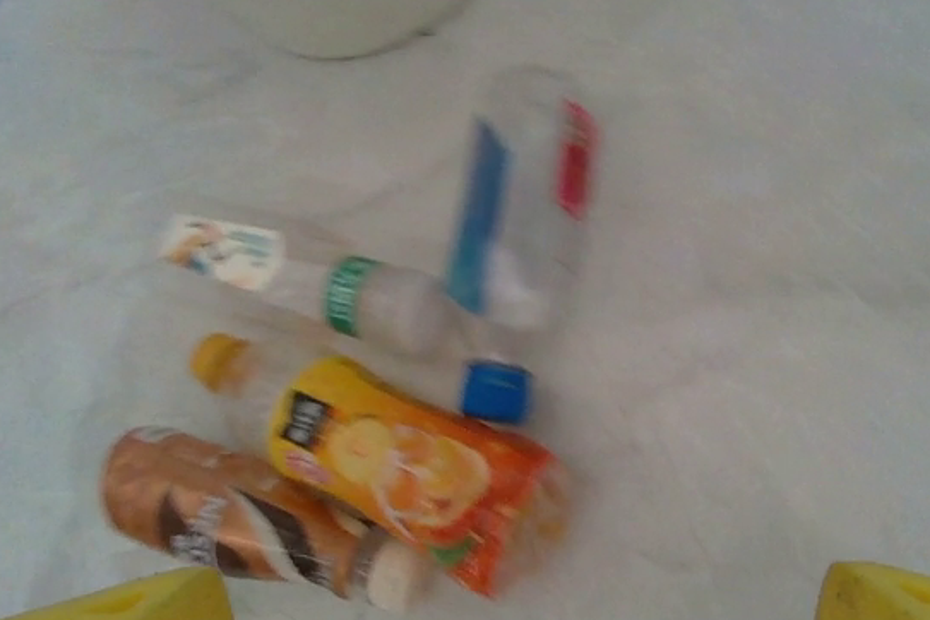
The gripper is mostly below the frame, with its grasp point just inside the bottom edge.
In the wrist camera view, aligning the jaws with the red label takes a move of 2.6 cm right and 0.6 cm up.
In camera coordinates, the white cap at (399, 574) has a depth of 29.5 cm.
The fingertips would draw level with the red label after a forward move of 23.4 cm.
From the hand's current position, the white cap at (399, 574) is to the left.
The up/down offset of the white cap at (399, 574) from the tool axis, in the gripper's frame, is 14.8 cm down.
